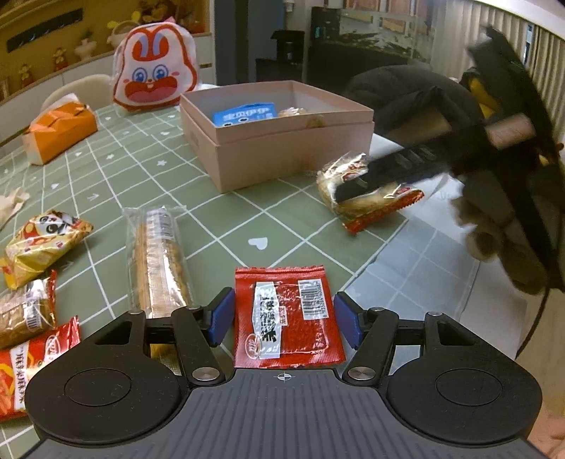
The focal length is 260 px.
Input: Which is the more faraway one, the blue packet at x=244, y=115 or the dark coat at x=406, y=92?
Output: The dark coat.
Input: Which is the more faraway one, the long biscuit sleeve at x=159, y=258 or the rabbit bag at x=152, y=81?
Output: The rabbit bag.
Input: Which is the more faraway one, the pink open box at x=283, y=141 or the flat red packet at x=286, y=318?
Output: The pink open box.
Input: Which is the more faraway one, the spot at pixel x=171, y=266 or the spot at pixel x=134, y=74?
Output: The spot at pixel x=134, y=74.
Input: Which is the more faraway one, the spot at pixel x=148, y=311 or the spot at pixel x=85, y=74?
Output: The spot at pixel x=85, y=74.
